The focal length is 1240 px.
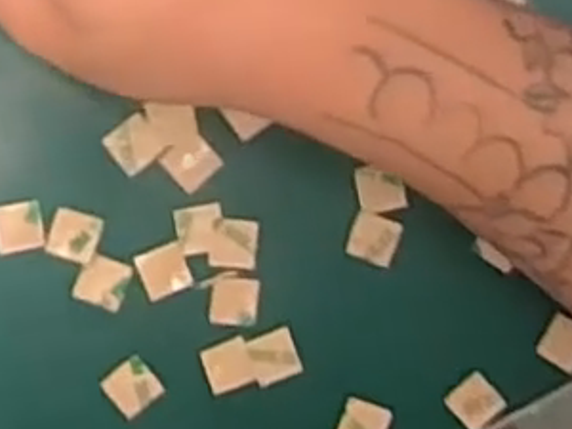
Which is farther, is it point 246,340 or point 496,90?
point 246,340

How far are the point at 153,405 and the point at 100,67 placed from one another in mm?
130

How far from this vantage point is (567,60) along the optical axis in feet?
1.19

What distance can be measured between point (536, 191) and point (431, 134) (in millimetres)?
36

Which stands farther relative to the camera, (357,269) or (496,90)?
(357,269)

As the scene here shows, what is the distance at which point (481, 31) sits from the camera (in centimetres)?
35.5

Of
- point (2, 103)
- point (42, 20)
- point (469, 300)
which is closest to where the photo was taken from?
point (42, 20)

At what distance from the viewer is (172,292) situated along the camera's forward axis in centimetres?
40.8

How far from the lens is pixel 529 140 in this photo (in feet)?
1.16

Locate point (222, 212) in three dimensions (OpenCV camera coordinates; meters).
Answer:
(-0.021, -0.001, 0.409)

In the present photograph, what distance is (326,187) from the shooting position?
0.41 metres

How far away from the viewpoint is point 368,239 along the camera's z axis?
41.9 cm

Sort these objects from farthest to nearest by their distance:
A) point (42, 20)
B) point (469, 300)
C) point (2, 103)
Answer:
point (469, 300) > point (2, 103) > point (42, 20)

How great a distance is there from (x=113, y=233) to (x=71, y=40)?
0.304 feet

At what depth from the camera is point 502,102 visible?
35.1 centimetres

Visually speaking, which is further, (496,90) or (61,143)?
(61,143)

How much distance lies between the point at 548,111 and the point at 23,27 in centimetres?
14.7

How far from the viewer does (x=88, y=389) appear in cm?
40.6

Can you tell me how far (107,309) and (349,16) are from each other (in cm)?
13.2

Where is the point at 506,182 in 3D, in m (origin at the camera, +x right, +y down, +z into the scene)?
(0.062, -0.009, 0.359)

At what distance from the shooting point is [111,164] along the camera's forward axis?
0.40m

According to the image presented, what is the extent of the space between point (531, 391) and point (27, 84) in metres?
0.20

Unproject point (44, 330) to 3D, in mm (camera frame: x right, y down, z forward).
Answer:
(-79, 38, 402)
